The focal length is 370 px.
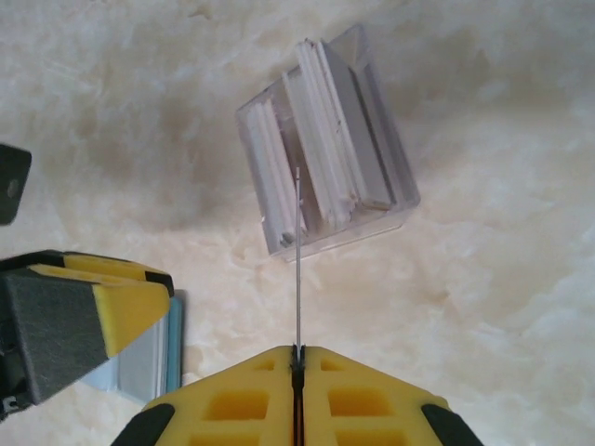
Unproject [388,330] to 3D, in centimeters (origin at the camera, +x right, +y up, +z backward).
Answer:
(6.0, -6.9, -24.3)

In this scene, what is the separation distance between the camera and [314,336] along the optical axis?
267 mm

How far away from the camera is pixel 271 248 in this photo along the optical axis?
228 millimetres

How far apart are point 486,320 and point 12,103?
58.4 cm

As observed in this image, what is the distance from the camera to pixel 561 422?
19.9cm

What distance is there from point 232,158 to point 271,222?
0.108m

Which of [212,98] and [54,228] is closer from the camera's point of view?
[212,98]

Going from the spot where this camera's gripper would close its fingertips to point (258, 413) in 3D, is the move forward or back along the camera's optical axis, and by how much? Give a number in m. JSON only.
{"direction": "back", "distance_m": 0.022}

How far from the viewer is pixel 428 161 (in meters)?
0.234

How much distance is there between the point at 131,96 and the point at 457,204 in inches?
12.67

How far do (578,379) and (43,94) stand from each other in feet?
1.878

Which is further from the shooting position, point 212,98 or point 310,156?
point 212,98

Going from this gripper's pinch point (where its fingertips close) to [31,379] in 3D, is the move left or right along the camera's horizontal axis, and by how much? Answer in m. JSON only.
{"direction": "left", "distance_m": 0.116}

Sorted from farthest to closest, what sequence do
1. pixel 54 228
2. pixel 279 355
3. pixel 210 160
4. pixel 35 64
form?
pixel 35 64 → pixel 54 228 → pixel 210 160 → pixel 279 355

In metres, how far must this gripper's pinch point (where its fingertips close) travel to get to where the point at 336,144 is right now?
0.112

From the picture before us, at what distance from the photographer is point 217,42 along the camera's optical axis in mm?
316

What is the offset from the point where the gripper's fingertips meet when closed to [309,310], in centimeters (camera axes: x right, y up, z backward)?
(0.8, -2.6, -17.6)

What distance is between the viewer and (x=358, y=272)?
0.253 meters

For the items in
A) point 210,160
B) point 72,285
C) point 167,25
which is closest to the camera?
point 72,285

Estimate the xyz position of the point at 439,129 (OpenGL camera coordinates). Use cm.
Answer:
(9.0, 6.2, -23.2)

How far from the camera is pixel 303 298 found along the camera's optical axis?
27.1 centimetres

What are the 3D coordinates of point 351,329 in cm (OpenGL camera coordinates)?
(3.8, -7.1, -25.4)

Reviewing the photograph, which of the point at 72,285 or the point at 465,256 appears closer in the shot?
the point at 72,285

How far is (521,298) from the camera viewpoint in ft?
0.684

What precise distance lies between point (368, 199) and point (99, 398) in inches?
14.33

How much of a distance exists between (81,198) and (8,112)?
0.198 metres

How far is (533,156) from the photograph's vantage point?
0.683 feet
